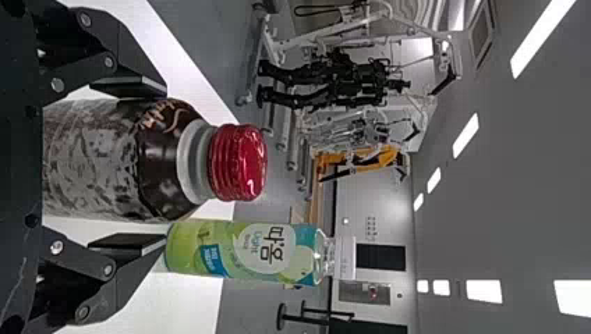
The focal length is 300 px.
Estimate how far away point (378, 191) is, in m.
8.317
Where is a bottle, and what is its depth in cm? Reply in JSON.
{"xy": [282, 253], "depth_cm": 26.2}
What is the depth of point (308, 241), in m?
0.265
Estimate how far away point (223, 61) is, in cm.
219.6
